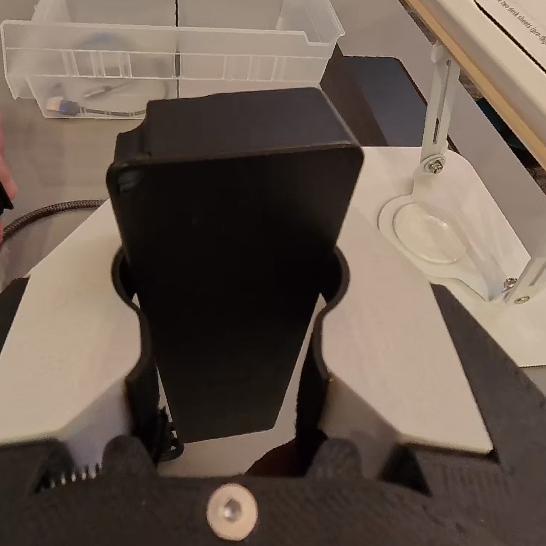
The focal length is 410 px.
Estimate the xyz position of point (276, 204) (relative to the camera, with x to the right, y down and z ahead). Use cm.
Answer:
(0.0, -1.4, 8.2)

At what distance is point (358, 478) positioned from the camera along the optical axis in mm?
61

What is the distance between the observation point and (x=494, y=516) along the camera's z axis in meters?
0.06

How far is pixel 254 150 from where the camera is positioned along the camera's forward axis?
0.236 ft

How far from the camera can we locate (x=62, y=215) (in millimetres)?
318

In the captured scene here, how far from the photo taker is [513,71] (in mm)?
195

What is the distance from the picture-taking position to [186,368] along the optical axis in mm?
122

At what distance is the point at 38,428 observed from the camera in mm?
62

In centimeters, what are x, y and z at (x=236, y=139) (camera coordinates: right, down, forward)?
(-0.7, -2.5, 7.3)

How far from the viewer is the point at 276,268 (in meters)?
0.10

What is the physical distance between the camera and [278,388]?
0.14 meters

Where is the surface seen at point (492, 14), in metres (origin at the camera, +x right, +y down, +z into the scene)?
(0.117, -0.142, 0.224)

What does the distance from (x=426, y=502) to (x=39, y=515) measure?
4.7 centimetres
